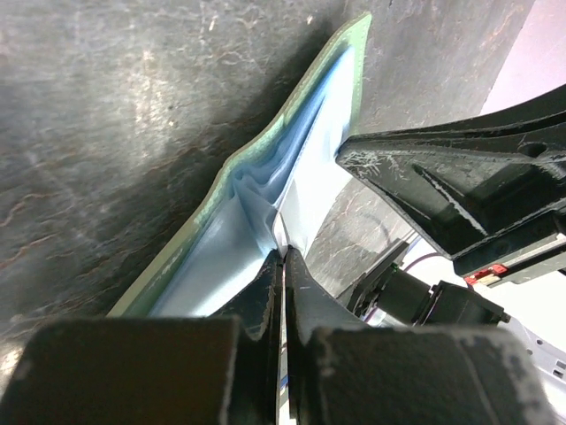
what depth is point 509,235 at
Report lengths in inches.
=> 6.2 in.
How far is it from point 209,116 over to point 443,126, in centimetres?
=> 11.3 cm.
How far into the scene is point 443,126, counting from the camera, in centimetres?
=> 16.1 cm.
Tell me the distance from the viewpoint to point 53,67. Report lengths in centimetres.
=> 6.5 cm.
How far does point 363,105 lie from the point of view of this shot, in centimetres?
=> 18.9 cm.
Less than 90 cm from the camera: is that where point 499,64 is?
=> Yes.
